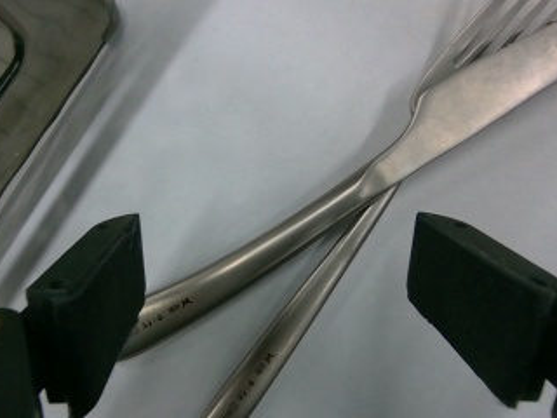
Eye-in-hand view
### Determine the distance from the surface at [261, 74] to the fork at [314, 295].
The distance is about 81mm.

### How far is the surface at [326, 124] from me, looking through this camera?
It's 138mm away.

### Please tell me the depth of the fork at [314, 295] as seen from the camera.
Roughly 132mm from the viewpoint.

